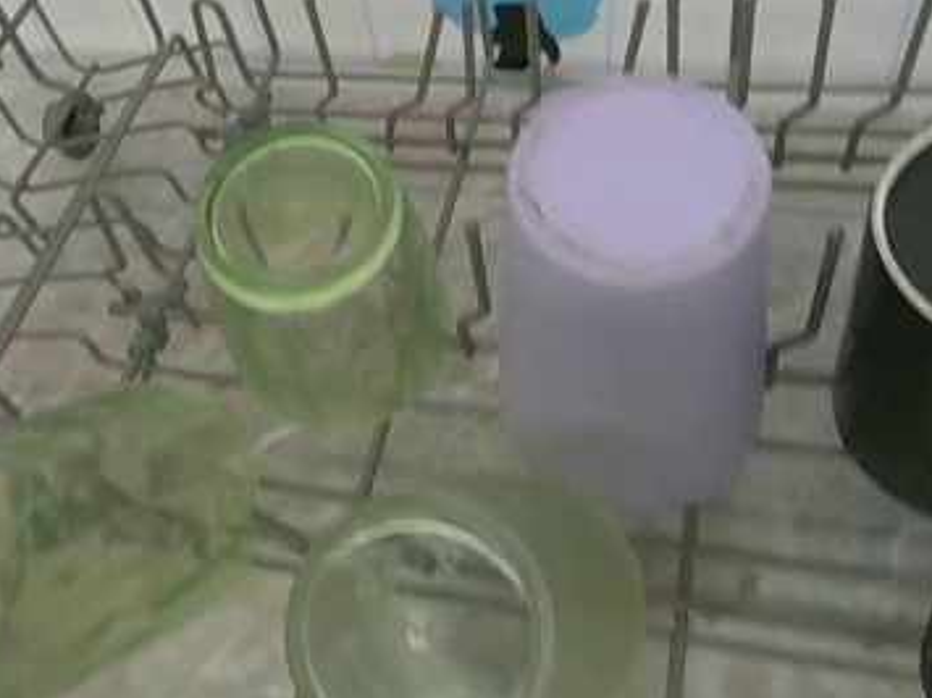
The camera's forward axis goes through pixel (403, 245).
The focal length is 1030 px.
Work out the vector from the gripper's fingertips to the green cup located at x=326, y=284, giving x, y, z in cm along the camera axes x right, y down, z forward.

(-2.4, -2.3, 20.3)

